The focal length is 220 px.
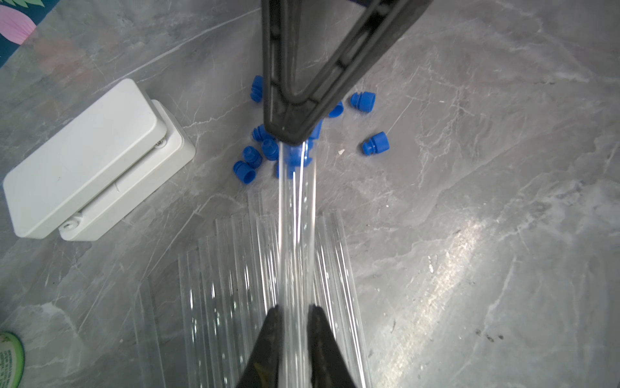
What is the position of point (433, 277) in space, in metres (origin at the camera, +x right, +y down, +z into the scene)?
(0.103, 0.060, 0.168)

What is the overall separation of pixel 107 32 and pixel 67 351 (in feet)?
1.17

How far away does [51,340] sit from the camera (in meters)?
0.20

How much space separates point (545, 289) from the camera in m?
0.15

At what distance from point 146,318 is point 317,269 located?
16.1 centimetres

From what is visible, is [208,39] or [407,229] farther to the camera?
[208,39]

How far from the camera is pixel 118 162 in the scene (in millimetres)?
179

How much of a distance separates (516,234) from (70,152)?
0.36 m

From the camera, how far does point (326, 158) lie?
20.3 centimetres

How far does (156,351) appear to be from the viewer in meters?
0.19

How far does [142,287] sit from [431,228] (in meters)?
0.26

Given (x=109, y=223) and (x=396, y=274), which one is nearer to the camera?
(x=396, y=274)

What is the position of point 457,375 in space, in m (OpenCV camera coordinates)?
(0.111, 0.119, 0.152)

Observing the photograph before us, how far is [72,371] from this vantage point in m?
0.20

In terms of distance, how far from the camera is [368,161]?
19.6 centimetres

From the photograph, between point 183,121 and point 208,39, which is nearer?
point 183,121

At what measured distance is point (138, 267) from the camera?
208 mm

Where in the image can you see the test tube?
(297, 235)
